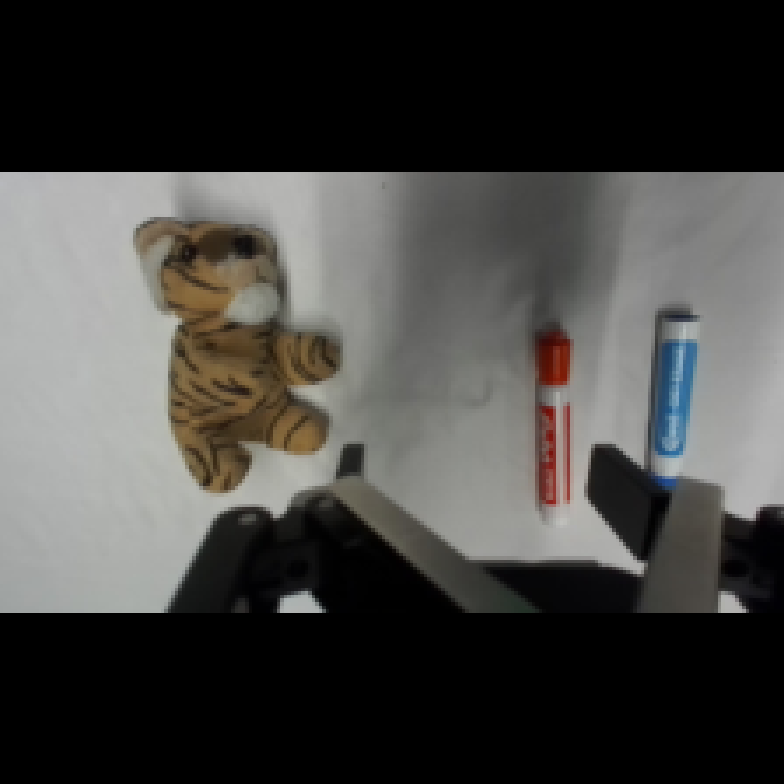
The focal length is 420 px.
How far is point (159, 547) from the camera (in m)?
0.33
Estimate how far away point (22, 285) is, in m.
0.27
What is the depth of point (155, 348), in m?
0.27
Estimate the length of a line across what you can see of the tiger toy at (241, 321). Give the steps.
Actual size ~ 13.1 cm
Edges: (222, 225), (266, 445)
Size in the image = sqrt((266 - 222)**2 + (445 - 225)**2) = 224 px
